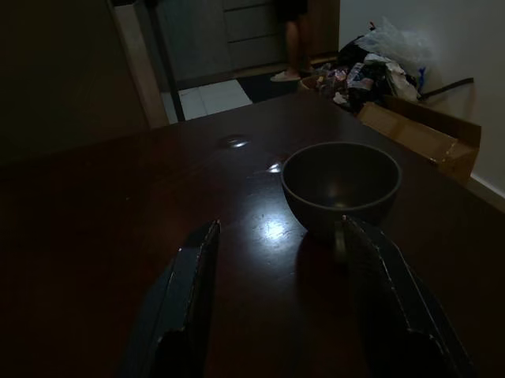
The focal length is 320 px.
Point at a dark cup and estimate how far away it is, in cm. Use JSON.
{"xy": [334, 180], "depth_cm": 31.1}
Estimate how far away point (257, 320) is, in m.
0.235
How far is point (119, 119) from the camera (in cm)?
90.6
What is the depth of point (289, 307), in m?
0.240
